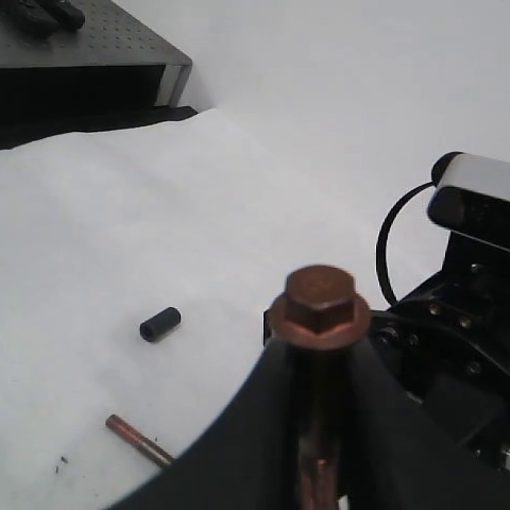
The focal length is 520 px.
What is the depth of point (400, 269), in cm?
75.6
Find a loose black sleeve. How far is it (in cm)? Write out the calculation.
Location: (159, 324)
Edges: (142, 336), (178, 313)
Size in the image = √((178 − 142)² + (336 − 313)²) = 43 px
Real size ≈ 3.5 cm
Distance = focal length × real size / size in the image = 520 × 3.5 / 43 = 42.3 cm
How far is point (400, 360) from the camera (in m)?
0.205
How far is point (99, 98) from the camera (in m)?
0.700
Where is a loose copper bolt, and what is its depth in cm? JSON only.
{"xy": [138, 440], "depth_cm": 35.7}
